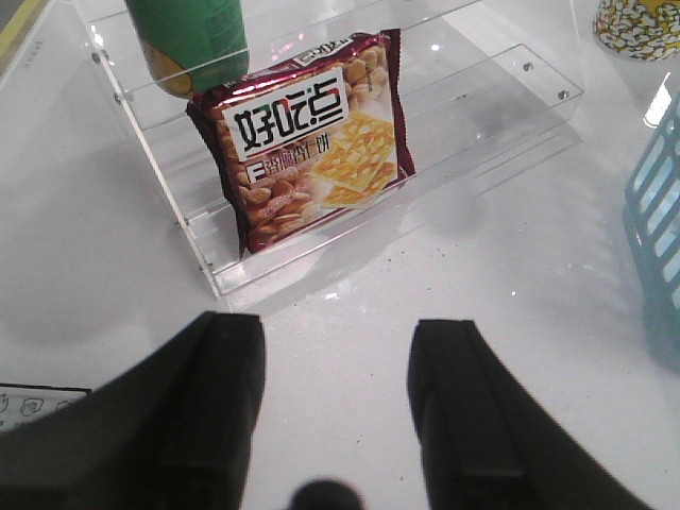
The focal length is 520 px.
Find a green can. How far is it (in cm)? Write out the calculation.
Pixel: (185, 34)
Endpoints: (142, 48), (245, 48)
Size in the image = 245 - 142 = 103 px
Real size ≈ 6.1 cm
Depth = focal length · real size / size in the image = 520 · 6.1 / 103 = 30.8 cm
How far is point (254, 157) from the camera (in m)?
0.322
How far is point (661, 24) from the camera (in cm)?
48.0
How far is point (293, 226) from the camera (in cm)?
36.7
